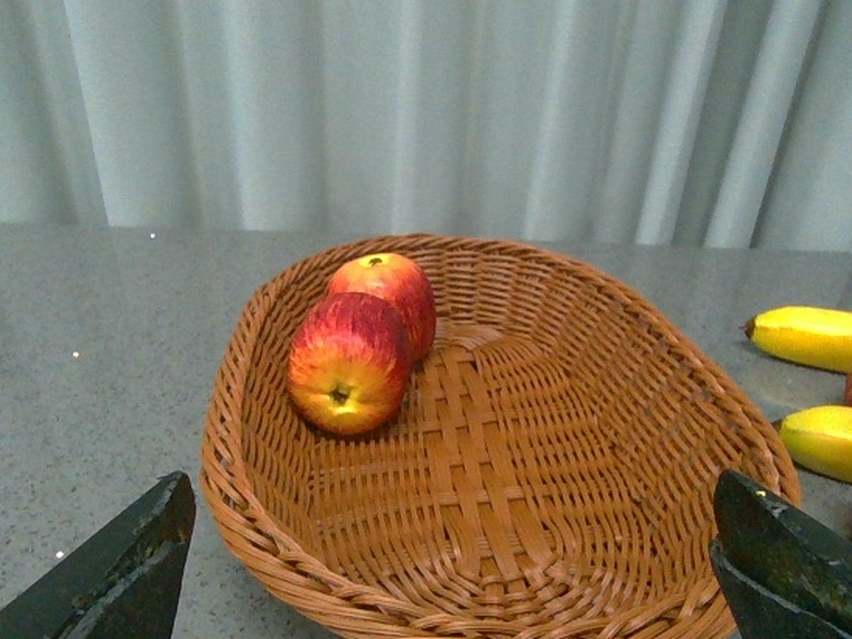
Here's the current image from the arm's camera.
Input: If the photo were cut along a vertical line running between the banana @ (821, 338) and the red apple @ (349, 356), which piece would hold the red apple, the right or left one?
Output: left
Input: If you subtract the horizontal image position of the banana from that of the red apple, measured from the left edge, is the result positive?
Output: no
